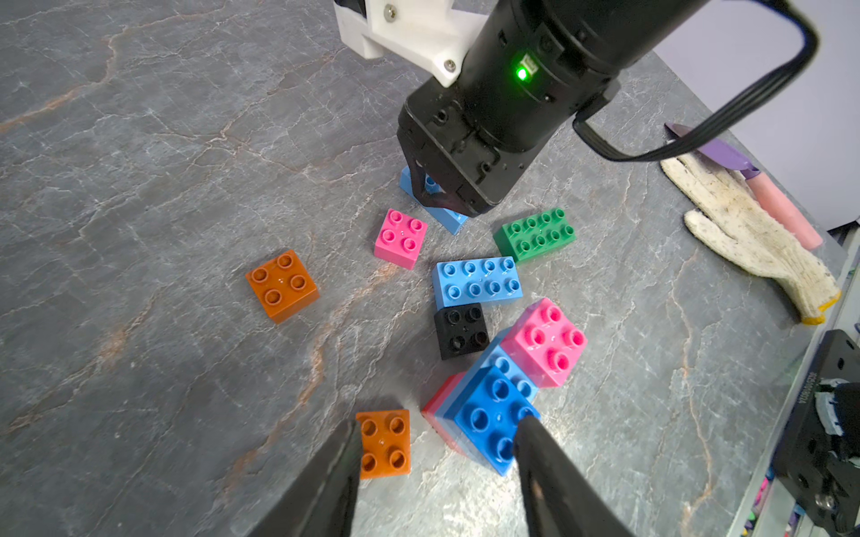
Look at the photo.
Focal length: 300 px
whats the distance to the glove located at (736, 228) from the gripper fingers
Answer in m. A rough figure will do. approx 0.44 m
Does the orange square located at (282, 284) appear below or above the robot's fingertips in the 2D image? The orange square located at (282, 284) appears above the robot's fingertips in the 2D image.
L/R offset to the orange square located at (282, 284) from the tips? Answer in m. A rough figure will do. 0.10 m left.
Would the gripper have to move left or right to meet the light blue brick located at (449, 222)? From what I can see, right.
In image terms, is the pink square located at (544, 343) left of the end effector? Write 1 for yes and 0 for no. 0
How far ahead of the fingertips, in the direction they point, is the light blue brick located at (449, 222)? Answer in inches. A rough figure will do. It's 7 in.
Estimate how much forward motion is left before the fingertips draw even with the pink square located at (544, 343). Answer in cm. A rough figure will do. Estimated 6 cm.
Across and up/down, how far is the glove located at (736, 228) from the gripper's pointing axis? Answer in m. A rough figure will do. Move the gripper 0.35 m right and 0.03 m down.
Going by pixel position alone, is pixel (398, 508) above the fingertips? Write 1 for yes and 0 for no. 0.
